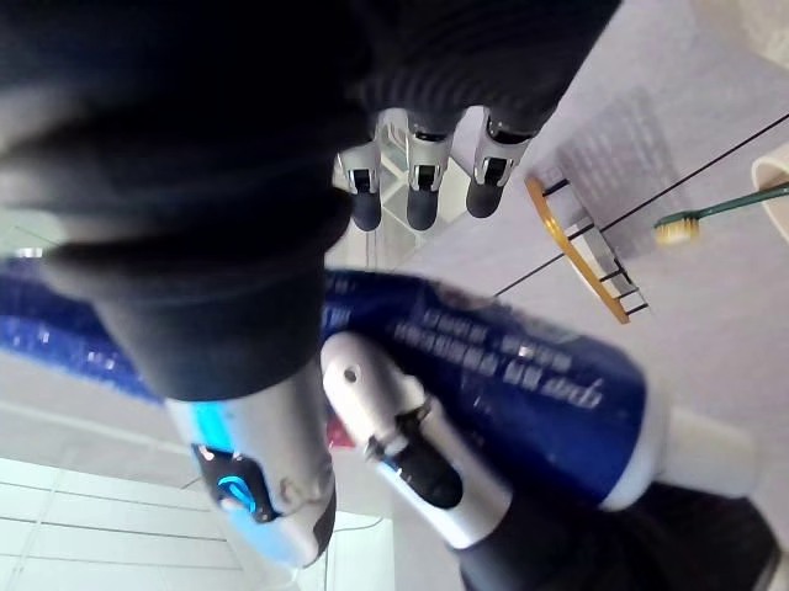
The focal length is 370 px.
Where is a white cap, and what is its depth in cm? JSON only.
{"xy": [710, 456], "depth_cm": 7.9}
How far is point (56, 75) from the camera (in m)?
0.03
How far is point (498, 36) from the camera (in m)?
0.05
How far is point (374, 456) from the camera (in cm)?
7.8
